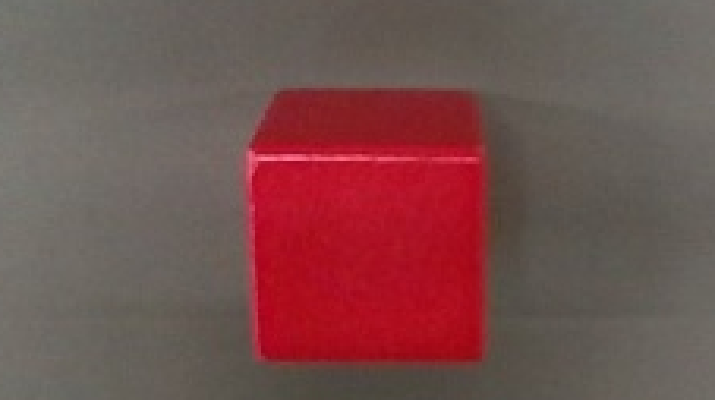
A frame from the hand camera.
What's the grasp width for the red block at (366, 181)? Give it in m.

I'd put it at 0.05 m.

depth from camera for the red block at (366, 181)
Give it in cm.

Maybe 25 cm.

